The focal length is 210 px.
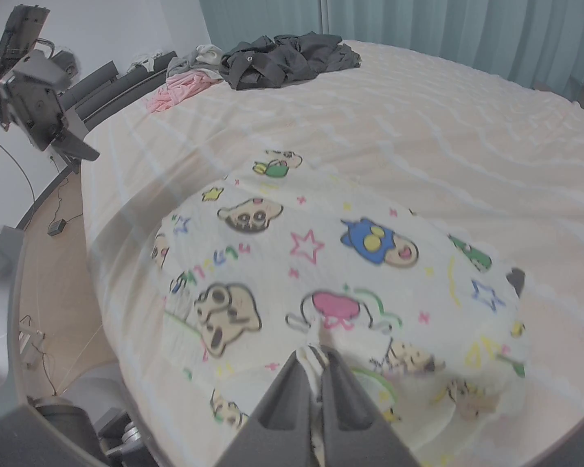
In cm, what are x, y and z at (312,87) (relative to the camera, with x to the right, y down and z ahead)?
(4.5, -36.8, 46.8)

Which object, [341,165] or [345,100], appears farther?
[345,100]

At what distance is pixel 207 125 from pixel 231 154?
0.164 metres

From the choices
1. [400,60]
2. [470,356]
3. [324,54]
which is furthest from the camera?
[400,60]

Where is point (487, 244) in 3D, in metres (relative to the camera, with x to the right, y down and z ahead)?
(0.191, 0.010, 0.156)

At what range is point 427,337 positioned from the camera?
91 mm

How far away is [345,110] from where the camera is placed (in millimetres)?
356

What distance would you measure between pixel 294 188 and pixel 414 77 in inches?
24.59

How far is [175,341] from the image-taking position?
0.155 meters

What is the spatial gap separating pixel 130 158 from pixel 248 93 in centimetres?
33.8

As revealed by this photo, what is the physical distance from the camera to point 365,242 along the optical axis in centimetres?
13.6

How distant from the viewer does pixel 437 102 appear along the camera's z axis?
0.360 meters

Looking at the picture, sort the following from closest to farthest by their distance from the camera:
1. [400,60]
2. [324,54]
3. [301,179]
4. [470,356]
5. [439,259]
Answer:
[470,356], [439,259], [301,179], [324,54], [400,60]

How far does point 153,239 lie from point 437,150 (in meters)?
0.403

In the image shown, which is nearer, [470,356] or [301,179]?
[470,356]

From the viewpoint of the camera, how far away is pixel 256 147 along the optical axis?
1.044ft

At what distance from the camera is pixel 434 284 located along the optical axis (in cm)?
10.9

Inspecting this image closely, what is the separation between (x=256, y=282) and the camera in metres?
0.122

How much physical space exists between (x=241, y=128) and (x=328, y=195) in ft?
0.860

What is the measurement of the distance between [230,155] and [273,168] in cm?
15.9

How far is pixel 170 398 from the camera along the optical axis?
0.457ft

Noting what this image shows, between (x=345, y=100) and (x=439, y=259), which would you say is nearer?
(x=439, y=259)

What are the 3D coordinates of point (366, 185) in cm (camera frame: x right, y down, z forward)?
(8.7, -5.7, 23.5)
